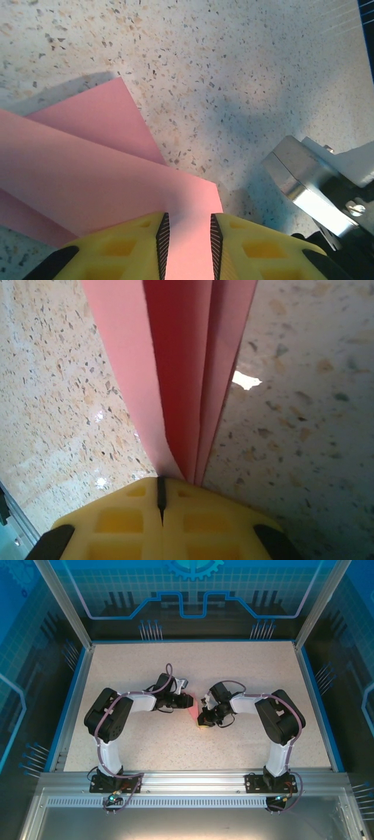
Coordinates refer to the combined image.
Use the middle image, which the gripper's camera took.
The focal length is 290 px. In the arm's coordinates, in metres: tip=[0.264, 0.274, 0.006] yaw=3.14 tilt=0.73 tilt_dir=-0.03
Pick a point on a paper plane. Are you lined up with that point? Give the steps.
Paper plane: pixel (173, 318)
Going straight down, the gripper lands at: (168, 489)
Offset right in the image ≈ 0.005 m
Offset up in the image ≈ 0.058 m
Image right, in the arm's axes = (cos(yaw), sin(yaw)) = (cos(3.14), sin(3.14)) = (-1.000, 0.002)
Image up, in the arm's axes = (-sin(yaw), cos(yaw)) = (-0.002, -1.000)
Move = offset right · image right + offset up · image up = 0.005 · (-1.000, 0.002) + 0.058 · (-0.002, -1.000) = (-0.005, -0.058) m
Target = tip + move = (0.264, 0.274) + (-0.005, -0.058) = (0.259, 0.216) m
Distance to move = √((-0.005)² + (-0.058)²) = 0.058 m
Lined up (within 0.02 m)? 0.058 ≥ 0.02, so no
